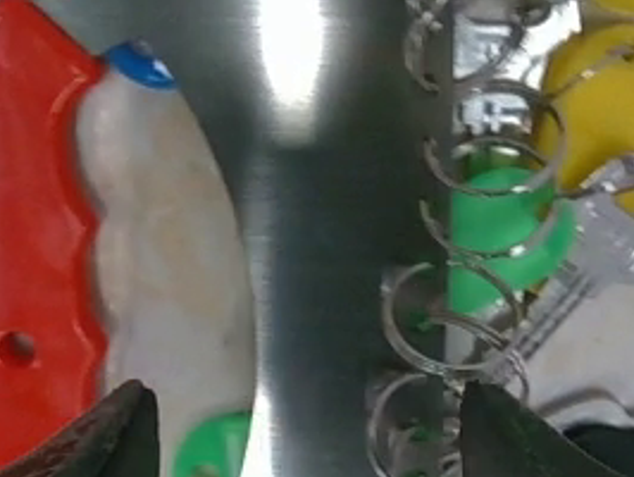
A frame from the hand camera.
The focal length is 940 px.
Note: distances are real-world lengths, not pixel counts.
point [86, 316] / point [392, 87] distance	66 millimetres.
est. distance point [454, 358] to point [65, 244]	71 millimetres.
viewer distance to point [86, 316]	164 millimetres.
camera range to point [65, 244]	160 millimetres.
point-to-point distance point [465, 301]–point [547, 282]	16 millimetres.
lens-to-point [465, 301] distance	163 millimetres.
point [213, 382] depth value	173 millimetres.
